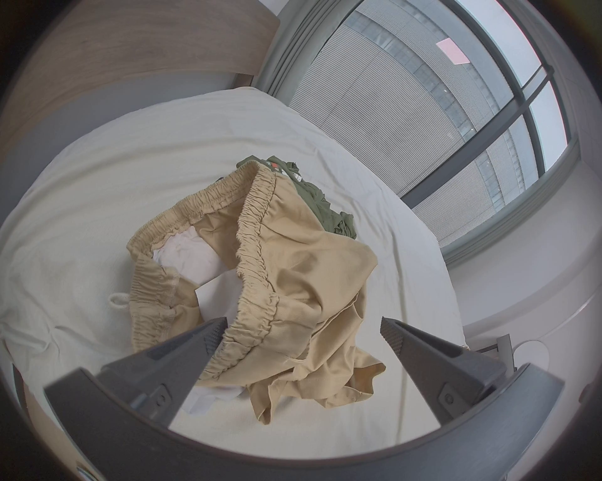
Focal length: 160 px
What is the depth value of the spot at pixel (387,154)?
1.207 metres
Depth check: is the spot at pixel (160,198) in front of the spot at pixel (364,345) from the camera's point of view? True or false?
True
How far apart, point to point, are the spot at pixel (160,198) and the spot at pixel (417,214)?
1.894 metres
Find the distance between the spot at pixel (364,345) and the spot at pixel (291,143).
0.660 metres
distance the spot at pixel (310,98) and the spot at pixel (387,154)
0.791 metres
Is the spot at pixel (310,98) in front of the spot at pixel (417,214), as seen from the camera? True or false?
True
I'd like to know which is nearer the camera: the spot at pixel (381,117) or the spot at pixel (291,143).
The spot at pixel (291,143)
